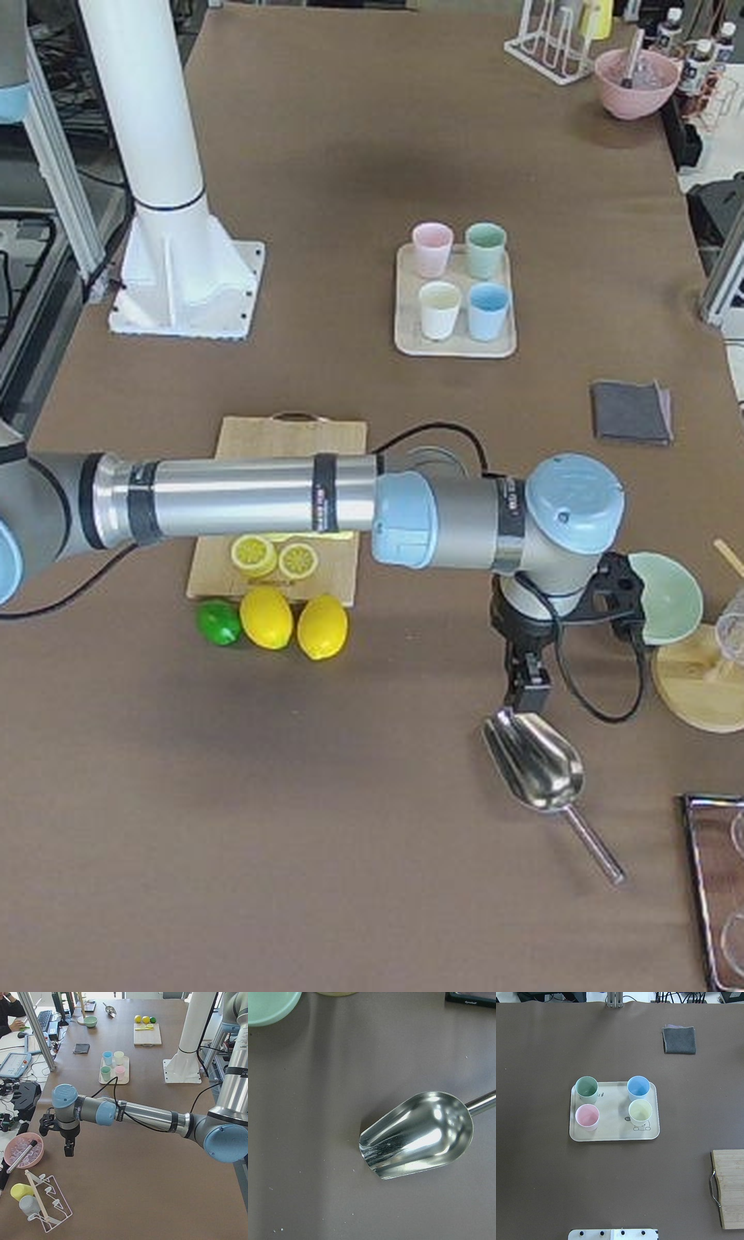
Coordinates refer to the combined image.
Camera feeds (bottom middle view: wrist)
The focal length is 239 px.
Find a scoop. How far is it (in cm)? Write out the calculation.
Pixel: (415, 1134)
Endpoints: (438, 1092), (456, 1158)
Size in pixels = sqrt((456 - 438)^2 + (1158 - 1092)^2) = 68 px
Real size ≈ 8.9 cm
Depth = focal length * real size / size in pixels = 239 * 8.9 / 68 = 31.3 cm
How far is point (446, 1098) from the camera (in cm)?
29.7
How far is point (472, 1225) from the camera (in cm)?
34.6
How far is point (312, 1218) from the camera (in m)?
0.339
